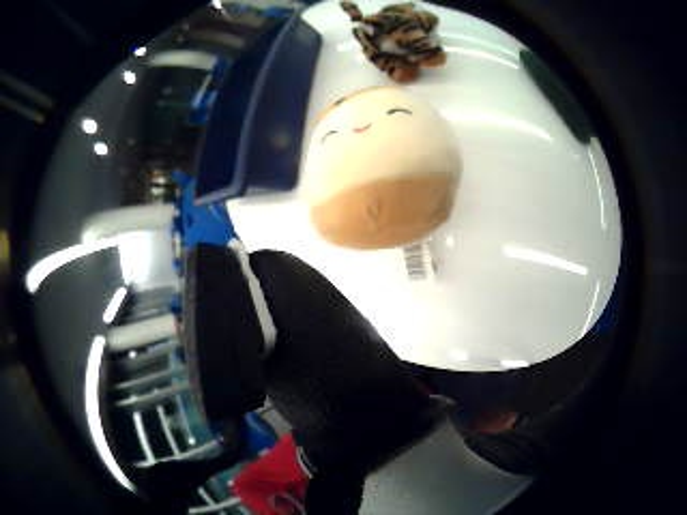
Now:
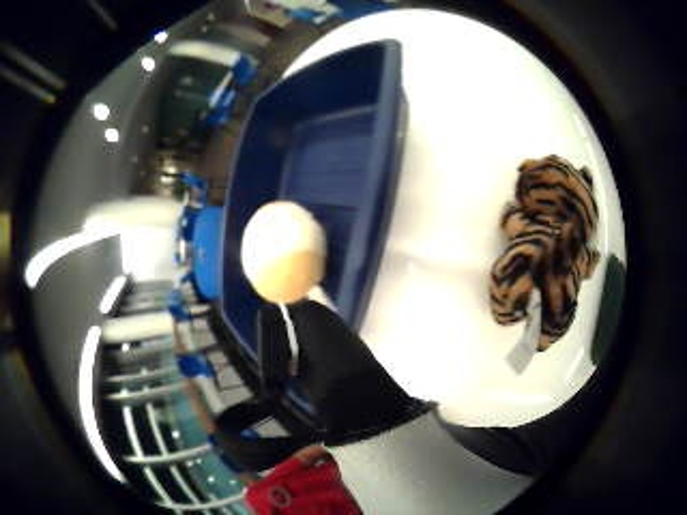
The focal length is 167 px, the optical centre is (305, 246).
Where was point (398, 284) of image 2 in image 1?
[324, 110]
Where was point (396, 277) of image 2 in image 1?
[322, 107]
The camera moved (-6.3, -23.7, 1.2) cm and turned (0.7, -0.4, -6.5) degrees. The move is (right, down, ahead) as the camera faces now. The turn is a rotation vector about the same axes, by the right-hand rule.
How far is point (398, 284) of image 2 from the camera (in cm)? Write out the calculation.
Match in image 1: (324, 110)
Lens distortion: too large to triangulate
Depth by eye: about 18.6 cm
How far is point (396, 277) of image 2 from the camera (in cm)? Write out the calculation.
Match in image 1: (322, 107)
Lens distortion: too large to triangulate
Depth by eye: about 18.8 cm
